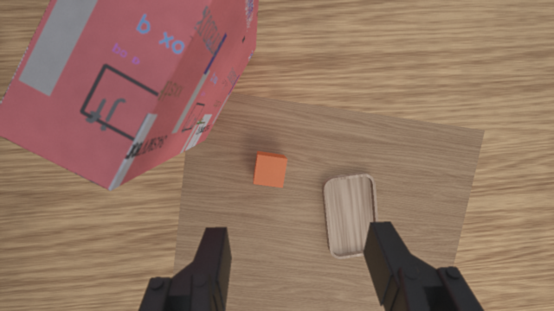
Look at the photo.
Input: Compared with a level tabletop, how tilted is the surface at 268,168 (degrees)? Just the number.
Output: 0
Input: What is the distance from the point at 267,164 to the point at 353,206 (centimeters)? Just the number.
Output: 13.2
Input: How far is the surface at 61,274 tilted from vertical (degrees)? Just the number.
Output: 90
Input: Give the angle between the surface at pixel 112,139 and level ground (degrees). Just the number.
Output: 0
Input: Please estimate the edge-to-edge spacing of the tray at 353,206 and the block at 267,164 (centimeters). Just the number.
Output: 5.4
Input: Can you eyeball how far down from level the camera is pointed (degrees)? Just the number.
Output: 81
